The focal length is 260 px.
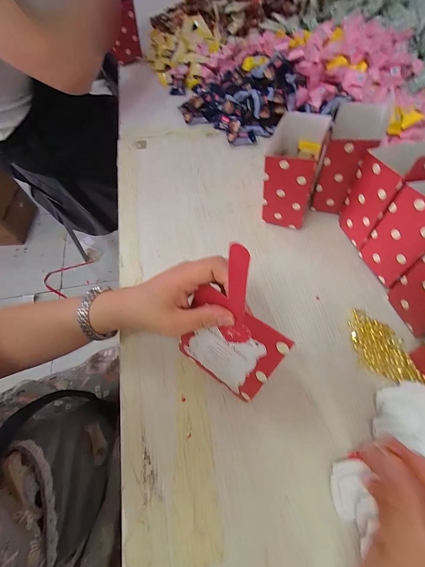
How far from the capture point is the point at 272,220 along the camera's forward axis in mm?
397

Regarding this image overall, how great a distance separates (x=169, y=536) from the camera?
0.252 m

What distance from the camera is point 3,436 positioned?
1.131 ft

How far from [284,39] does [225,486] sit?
71.7 centimetres

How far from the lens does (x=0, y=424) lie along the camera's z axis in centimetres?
36.1

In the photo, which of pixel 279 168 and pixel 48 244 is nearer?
pixel 279 168

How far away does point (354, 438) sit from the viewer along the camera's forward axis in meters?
0.282

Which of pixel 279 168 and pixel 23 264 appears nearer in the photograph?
pixel 279 168

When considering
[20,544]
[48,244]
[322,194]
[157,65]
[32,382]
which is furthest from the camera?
[48,244]

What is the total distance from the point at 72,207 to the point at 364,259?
0.825 m

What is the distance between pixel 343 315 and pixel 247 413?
171mm

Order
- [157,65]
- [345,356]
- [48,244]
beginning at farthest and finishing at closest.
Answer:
[48,244] → [157,65] → [345,356]

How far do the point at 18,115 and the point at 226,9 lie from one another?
58.7cm

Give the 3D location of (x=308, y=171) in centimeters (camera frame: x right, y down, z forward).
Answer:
(11.7, -13.7, 30.7)

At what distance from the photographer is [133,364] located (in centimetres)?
31.8

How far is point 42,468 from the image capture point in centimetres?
32.5

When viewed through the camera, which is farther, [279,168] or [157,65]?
[157,65]

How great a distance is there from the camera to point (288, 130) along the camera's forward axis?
1.133 feet

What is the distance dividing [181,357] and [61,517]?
0.214 meters

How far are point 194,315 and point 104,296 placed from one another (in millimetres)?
113

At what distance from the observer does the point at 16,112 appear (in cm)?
58.7

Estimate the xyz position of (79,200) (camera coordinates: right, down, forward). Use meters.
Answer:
(-0.397, -0.253, 0.795)

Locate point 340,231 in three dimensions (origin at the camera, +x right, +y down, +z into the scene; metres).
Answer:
(0.198, -0.082, 0.394)
